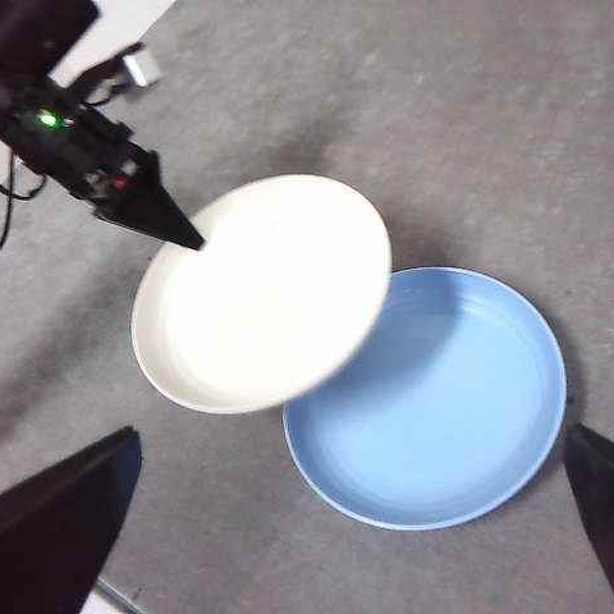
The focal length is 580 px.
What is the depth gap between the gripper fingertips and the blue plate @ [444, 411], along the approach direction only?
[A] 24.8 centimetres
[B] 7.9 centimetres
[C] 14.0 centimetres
A
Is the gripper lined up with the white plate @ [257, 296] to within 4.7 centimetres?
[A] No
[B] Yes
A
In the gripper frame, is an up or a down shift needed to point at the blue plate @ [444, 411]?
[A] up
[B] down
B
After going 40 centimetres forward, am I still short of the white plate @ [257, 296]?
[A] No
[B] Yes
A
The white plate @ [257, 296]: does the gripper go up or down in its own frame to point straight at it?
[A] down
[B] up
A
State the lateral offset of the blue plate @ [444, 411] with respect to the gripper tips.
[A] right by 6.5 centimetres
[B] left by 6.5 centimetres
A
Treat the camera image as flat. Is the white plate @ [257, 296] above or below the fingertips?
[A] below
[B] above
B
